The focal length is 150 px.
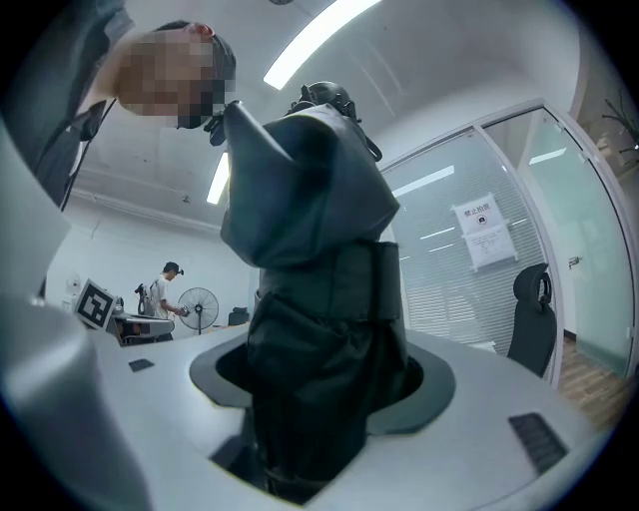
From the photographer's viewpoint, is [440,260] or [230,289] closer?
[440,260]

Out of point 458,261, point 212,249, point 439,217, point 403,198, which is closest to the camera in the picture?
point 458,261

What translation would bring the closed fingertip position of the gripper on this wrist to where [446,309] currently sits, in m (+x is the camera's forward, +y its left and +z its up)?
(0.709, -0.860, -0.333)

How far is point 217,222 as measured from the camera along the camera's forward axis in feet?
10.381

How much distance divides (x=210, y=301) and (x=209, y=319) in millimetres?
348

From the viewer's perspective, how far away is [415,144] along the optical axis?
110.0 centimetres

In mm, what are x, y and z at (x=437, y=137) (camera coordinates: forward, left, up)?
(941, -1036, 1024)

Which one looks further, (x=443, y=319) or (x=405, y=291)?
(x=405, y=291)

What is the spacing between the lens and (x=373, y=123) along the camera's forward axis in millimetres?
1443

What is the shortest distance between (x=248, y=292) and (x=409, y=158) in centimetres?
379.4

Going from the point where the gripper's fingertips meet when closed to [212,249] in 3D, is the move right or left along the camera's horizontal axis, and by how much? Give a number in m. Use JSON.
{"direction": "left", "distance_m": 2.529}

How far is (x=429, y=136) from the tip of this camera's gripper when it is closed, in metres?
1.756

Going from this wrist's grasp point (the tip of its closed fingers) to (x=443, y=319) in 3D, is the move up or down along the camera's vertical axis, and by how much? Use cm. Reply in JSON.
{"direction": "down", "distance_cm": 40.3}

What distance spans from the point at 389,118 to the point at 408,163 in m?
0.728

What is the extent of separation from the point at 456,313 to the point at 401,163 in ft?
4.373

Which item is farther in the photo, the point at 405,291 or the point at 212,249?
the point at 212,249

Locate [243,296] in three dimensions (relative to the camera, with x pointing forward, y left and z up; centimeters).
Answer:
(326.1, 181.7, -103.6)

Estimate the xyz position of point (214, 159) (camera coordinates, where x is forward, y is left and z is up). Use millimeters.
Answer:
(2051, 1835, 1619)

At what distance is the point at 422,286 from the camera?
964mm

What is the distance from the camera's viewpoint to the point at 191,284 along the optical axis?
2635 mm

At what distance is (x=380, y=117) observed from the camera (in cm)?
137.3

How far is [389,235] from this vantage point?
1217mm

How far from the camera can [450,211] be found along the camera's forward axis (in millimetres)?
885

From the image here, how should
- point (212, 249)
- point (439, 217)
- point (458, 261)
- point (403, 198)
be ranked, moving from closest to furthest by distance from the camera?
1. point (458, 261)
2. point (439, 217)
3. point (403, 198)
4. point (212, 249)

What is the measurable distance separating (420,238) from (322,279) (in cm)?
122.7

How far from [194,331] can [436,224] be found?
4.095m

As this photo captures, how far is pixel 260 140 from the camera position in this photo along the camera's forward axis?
56 mm
